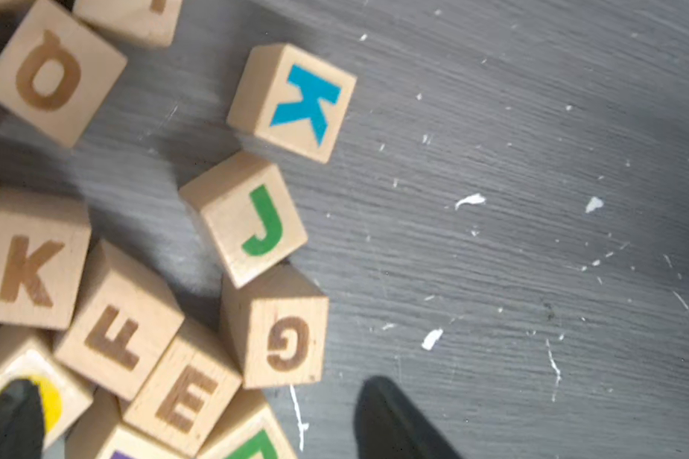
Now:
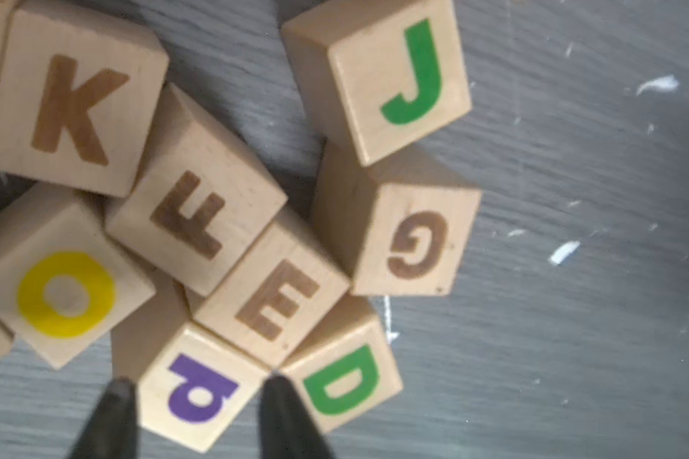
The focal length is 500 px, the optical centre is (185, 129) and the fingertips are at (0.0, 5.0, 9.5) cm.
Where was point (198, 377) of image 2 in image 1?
out of view
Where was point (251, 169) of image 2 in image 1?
[156, 299]
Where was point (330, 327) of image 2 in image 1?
[232, 417]
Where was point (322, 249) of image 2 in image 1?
[220, 354]
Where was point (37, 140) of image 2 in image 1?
[2, 294]
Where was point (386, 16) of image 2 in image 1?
[235, 185]
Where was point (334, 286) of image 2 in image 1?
[229, 383]
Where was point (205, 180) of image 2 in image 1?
[123, 310]
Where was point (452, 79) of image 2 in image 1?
[289, 221]
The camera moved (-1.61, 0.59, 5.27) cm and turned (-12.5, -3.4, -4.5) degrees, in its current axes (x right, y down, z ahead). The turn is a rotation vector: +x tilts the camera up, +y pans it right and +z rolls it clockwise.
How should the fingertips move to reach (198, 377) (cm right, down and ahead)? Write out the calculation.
Match in image 1: out of view, so can't triangulate
Depth by eye: about 12.0 cm
Right of the camera: about 0.3 cm
Down from the camera: about 5.6 cm
Offset = (right, down, depth) - fingertips = (0.3, 5.6, 12.0) - (0.0, 5.0, 9.5) = (0.3, 0.6, 2.5) cm
Would the fingertips close on that exact spot? no
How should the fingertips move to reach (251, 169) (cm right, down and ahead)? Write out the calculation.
Match in image 1: (156, 299)
Lens distortion: small
Corrected for the turn = (156, 299) rotated by (12.5, 3.4, 4.5) degrees = (178, 182)
Parallax in x = 178 - 251 = -73 px
Pixels from centre = 178 - 185 = -7 px
Depth = (focal length * move right - pixels from centre * move ahead) / parallax = (500 * (-1.61) - (-7) * 5.27) / (-73) = (-805 - (-36.89)) / (-73) = -768.11 / (-73) = 10.5 cm
Right of the camera = (x - centre x) * depth / focal length = (251 - 185) * 10.5 / 500 = 1.4 cm
Down from the camera = (y - centre y) * depth / focal length = (169 - 129) * 10.5 / 500 = 0.8 cm
Offset = (right, down, depth) - fingertips = (1.4, 0.8, 10.5) - (0.0, 5.0, 9.5) = (1.4, -4.2, 1.0) cm
Would the fingertips close on that exact spot? no
